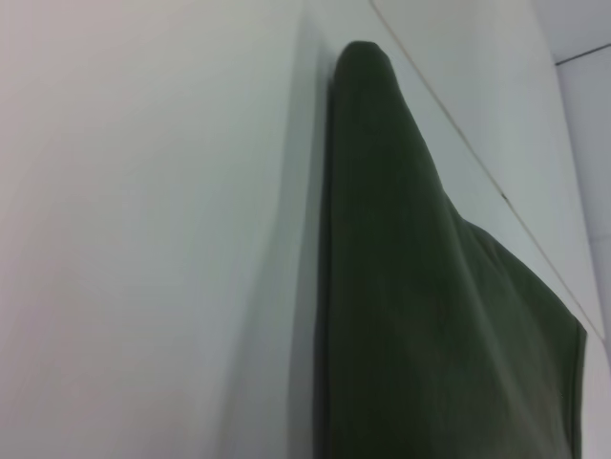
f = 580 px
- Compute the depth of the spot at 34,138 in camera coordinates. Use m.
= 0.141
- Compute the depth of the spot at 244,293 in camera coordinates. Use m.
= 0.193
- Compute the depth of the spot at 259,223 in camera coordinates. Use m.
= 0.209
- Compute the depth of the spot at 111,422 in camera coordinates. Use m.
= 0.140
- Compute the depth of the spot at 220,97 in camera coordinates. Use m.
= 0.207
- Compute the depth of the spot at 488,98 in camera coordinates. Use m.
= 0.571
